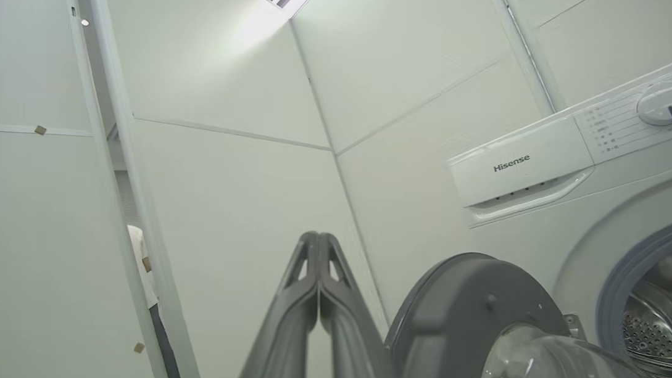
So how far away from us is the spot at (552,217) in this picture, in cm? ~46.2 centimetres
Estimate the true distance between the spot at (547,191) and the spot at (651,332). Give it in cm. ~25.1 centimetres
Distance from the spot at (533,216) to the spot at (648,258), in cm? ~15.3 centimetres
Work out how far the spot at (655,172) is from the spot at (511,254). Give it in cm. ~21.3 centimetres
